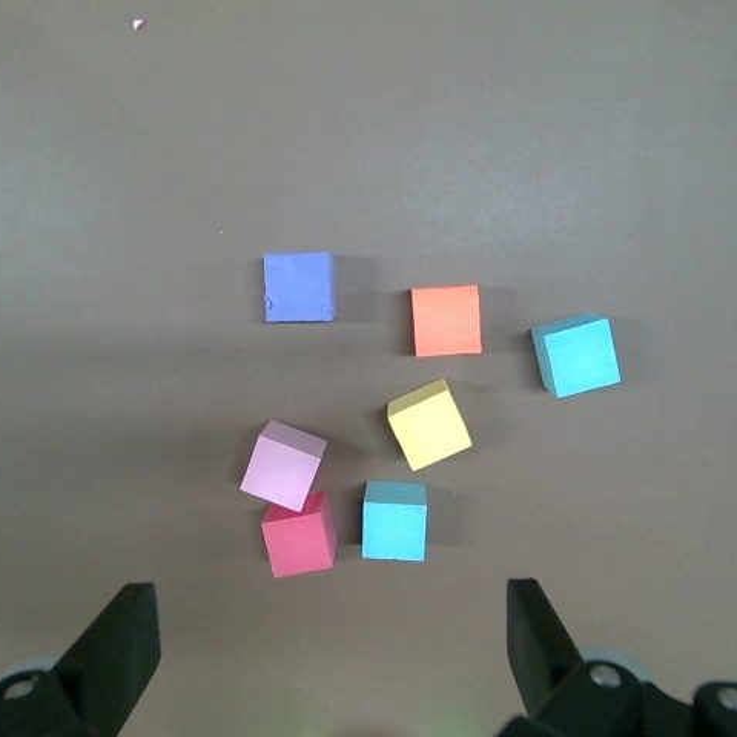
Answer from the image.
How much lateral travel brings the tool tip in line with the orange block seen at <447, 310>?
(A) 8.0 cm to the right (B) 8.0 cm to the left
A

In the wrist-mounted camera's frame, is an up or a down shift needed to point at the orange block seen at <447, 310>?
(A) up (B) down
A

How far do I need to slide sideways to line up with the pink block seen at <300, 538>?
(A) 5.7 cm to the right (B) 5.7 cm to the left
B

